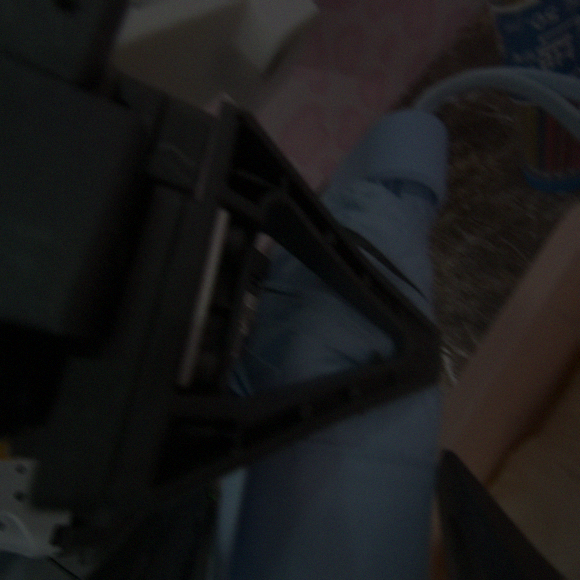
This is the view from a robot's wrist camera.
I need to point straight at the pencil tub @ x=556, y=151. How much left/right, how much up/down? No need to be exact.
right by 8 inches / up by 3 inches
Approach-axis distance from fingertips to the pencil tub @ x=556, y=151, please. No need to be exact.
9 inches
